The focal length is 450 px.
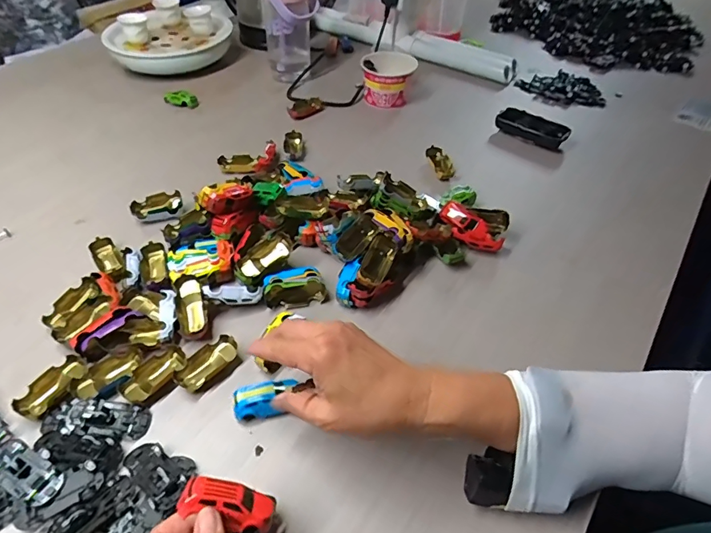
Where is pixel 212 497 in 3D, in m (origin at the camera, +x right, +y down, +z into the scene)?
(-0.095, 0.153, 0.291)

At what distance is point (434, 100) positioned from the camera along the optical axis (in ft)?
2.569

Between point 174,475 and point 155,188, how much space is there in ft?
1.356

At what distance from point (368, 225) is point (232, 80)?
471 millimetres

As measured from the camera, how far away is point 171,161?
2.230 feet

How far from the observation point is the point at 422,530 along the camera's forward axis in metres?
0.344

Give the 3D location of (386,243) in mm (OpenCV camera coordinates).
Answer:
(34, -26, 512)

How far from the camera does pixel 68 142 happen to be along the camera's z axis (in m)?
0.718

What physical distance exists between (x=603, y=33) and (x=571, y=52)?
60mm

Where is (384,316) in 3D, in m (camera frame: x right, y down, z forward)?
(0.031, 0.055, 0.493)

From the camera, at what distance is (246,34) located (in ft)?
3.149

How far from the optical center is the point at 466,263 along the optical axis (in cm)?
53.7

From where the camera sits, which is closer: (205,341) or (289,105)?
(205,341)

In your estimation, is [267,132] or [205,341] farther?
[267,132]

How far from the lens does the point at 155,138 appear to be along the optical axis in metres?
0.730

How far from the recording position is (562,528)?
347 mm

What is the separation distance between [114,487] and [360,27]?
929mm

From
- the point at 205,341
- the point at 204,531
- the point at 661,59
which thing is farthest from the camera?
the point at 661,59

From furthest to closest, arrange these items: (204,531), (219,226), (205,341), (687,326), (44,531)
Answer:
1. (687,326)
2. (219,226)
3. (205,341)
4. (44,531)
5. (204,531)

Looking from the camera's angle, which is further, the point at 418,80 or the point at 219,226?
the point at 418,80

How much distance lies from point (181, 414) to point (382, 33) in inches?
31.71

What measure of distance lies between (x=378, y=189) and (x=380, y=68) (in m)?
0.339

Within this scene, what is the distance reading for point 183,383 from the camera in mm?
411
